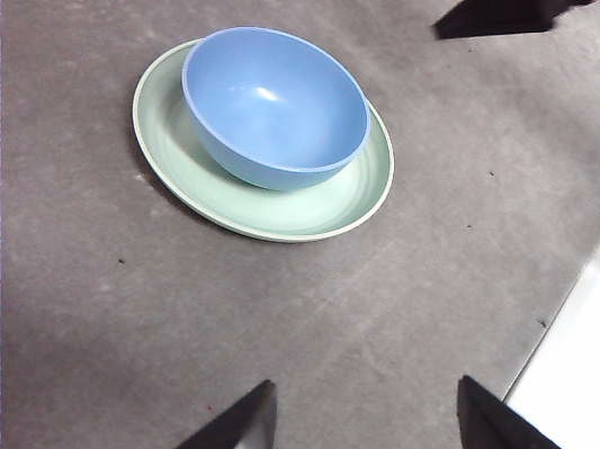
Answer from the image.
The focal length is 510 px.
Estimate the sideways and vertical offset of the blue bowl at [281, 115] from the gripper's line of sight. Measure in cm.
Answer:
7.4 centimeters to the left, 4.3 centimeters up
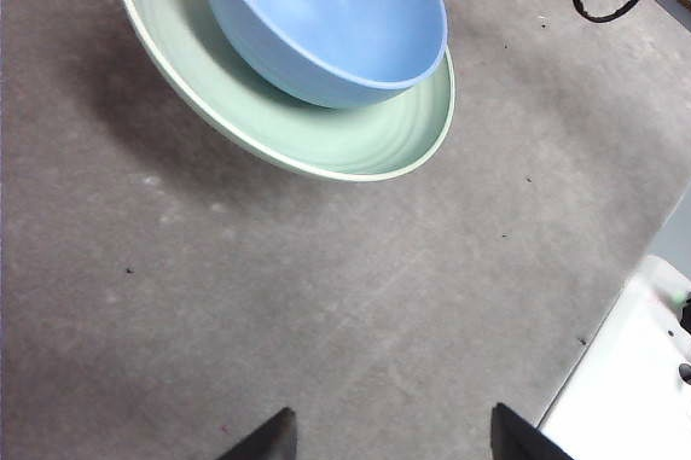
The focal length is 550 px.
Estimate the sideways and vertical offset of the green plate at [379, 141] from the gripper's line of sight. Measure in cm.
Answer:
1.2 centimeters to the left, 3.4 centimeters up
